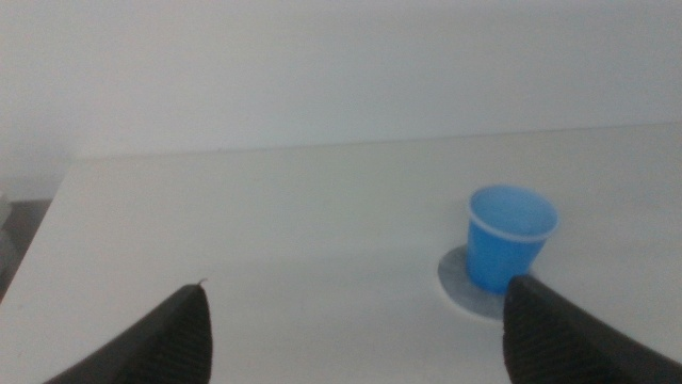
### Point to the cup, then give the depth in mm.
(509, 237), 355mm

